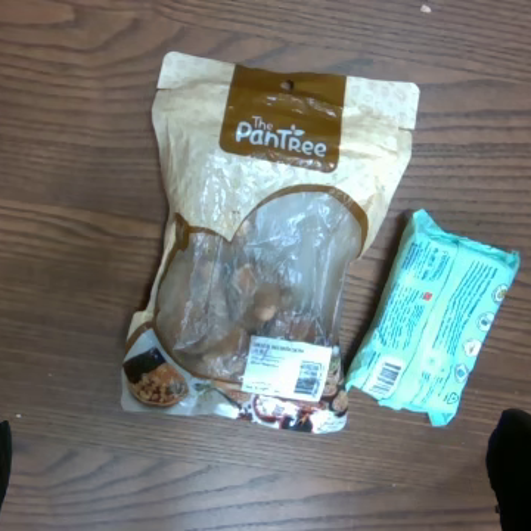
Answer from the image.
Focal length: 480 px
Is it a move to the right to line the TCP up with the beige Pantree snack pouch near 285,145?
Yes.
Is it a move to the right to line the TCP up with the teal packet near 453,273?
Yes.
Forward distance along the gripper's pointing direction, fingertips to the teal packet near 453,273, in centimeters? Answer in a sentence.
Projected onto the approach axis, the distance from the fingertips to the teal packet near 453,273 comes to 19.0 centimeters.
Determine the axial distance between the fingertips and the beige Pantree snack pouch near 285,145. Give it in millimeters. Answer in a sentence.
Ignoring sideways offset, the beige Pantree snack pouch near 285,145 is ahead of the fingertips along the approach axis by 212 millimeters.
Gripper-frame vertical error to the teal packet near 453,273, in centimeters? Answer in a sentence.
The TCP, moving up or down in the gripper's frame to center on the teal packet near 453,273, needs to go 6.0 centimeters down.
